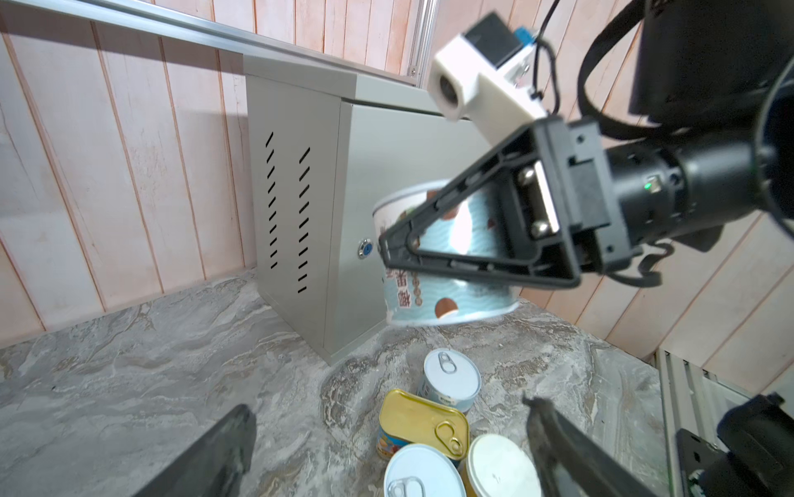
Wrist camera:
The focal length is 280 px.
Operator: Align with the yellow tin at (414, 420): left or right?
A) right
B) left
Robot: A)
Operator: After going 4 inches forward, am I still short of the yellow tin?
A) Yes
B) No
Robot: A)
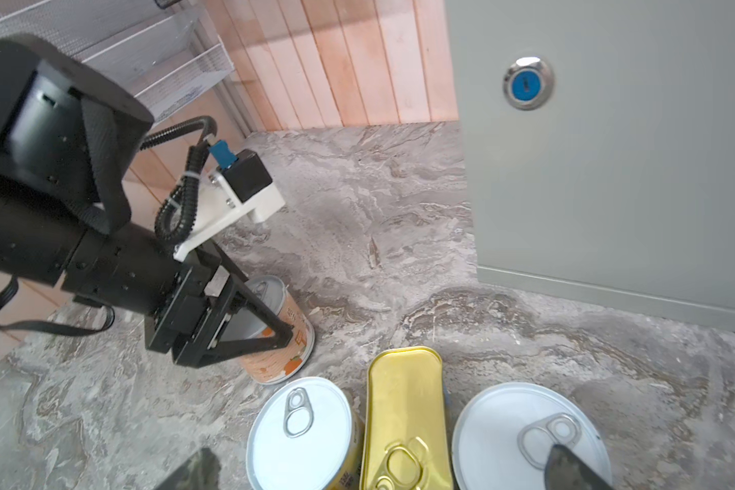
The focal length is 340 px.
Operator: Align with the gold-topped rectangular tin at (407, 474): left or right?
A) right
B) left
Robot: A)
Operator: After going 5 inches forward, am I still short of the white-topped can at (515, 417)?
A) No
B) Yes
Robot: A)
